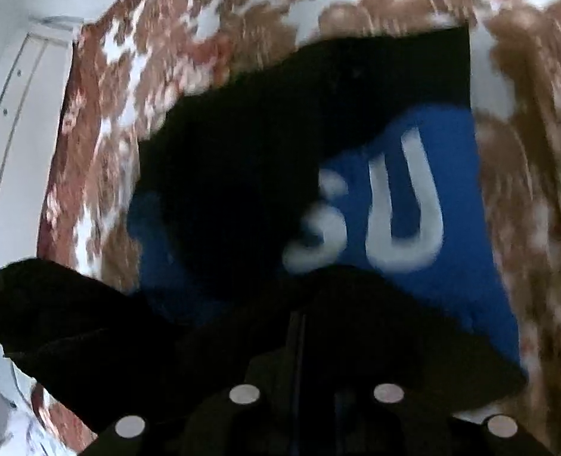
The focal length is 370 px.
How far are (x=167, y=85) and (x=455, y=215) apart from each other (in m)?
0.581

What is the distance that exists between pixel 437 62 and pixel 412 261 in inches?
7.06

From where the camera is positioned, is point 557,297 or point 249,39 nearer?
point 557,297

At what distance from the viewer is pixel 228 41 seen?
0.559 meters

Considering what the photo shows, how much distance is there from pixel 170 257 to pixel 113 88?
1.886ft

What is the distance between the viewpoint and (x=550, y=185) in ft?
0.834

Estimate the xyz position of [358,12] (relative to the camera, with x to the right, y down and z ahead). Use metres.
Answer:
(0.096, -0.283, 0.412)

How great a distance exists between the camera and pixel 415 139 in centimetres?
27.8

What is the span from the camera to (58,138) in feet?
3.171

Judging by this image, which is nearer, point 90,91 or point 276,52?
point 276,52

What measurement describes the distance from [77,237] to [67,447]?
50.7 cm

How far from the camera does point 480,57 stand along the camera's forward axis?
0.309 meters

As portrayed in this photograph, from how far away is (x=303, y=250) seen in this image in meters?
0.366

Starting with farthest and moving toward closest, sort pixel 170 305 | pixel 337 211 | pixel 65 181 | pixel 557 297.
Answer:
pixel 65 181, pixel 170 305, pixel 337 211, pixel 557 297

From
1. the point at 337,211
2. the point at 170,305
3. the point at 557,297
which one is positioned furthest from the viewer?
the point at 170,305

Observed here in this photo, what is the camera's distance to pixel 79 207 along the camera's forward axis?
0.789 meters

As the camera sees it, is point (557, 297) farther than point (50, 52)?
No

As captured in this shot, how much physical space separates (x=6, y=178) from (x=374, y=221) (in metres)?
1.131

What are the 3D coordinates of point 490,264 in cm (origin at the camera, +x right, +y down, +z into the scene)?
(16.9, 2.9, 25.9)

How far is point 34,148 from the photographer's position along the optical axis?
0.971 m

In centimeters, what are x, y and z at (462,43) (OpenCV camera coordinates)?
(15.8, -16.8, 26.8)

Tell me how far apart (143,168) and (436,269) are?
462mm

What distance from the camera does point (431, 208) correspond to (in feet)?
0.893
